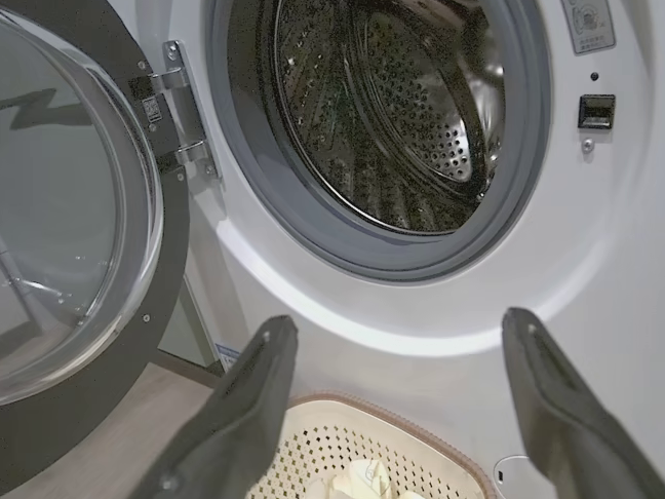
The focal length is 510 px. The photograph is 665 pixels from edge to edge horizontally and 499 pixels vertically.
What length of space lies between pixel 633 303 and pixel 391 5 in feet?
1.727

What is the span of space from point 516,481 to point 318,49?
615 mm

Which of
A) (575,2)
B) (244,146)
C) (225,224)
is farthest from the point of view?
(225,224)

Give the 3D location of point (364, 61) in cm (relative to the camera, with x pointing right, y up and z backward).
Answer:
(4.8, 28.3, -76.0)

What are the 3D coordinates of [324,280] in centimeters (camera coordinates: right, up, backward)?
(-0.9, -3.6, -56.8)

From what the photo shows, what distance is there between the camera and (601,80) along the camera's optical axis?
11.95 inches

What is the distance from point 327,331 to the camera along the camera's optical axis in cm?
57.5

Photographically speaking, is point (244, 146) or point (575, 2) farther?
point (244, 146)

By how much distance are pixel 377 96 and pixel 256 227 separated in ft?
1.042

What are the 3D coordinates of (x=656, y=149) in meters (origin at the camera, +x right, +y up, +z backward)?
(0.198, 0.062, -0.286)

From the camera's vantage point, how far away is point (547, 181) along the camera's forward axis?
0.358 meters

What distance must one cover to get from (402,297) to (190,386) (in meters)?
0.578

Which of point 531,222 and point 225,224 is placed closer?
point 531,222

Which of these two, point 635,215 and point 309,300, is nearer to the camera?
point 635,215

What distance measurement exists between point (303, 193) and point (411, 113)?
28.8 cm

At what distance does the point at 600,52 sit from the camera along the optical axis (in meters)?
0.296

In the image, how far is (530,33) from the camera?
1.031 ft

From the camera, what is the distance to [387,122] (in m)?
0.784

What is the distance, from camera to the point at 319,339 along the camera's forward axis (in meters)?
0.595

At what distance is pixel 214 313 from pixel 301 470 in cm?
23.8

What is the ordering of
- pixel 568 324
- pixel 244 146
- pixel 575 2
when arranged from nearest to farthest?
1. pixel 575 2
2. pixel 568 324
3. pixel 244 146

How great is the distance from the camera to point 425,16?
0.650 meters

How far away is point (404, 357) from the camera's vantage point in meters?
0.521
